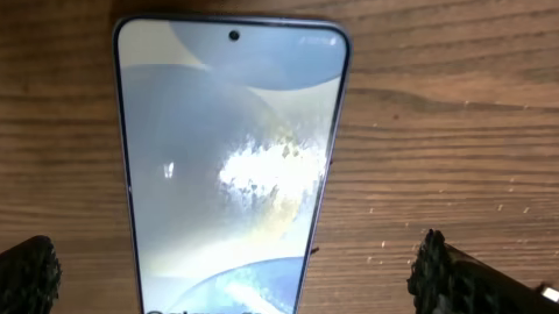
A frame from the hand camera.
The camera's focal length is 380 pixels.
Looking at this frame, how far are the fingertips from the phone at (x=231, y=81), in centimeters? A rough figure will do.
=> 6
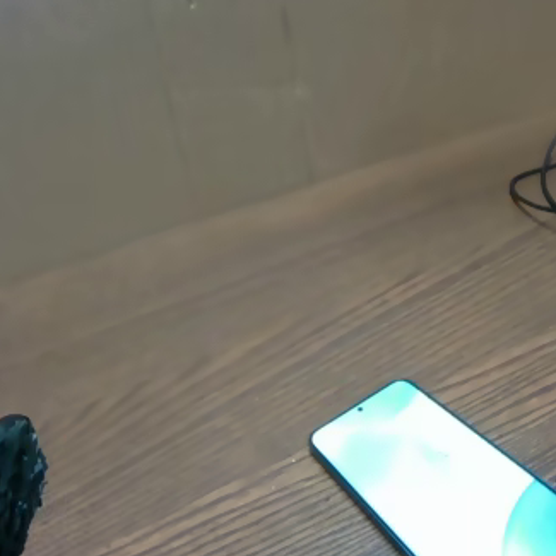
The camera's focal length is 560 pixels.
Looking at this frame, how far are the fingertips from the phone at (x=452, y=498), in centimeters? A rough figure will do.
=> 20
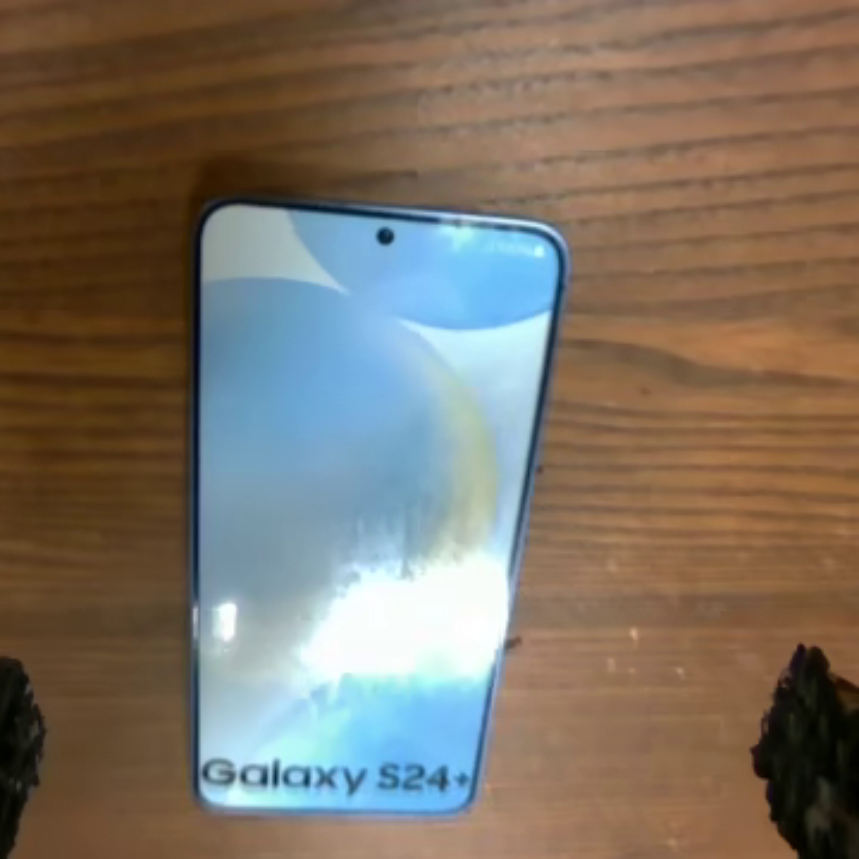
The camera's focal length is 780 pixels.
Looking at this frame, how far are the fingertips from the phone at (x=375, y=311), in centimeters? A rough figure will do.
=> 8
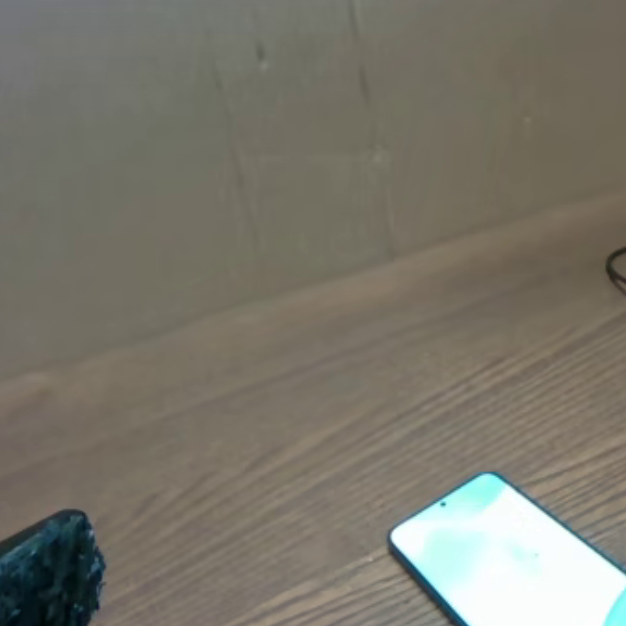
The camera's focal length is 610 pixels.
Looking at this frame, how far are the fingertips from the phone at (x=545, y=602), in centimeters? A rough figure will do.
=> 20
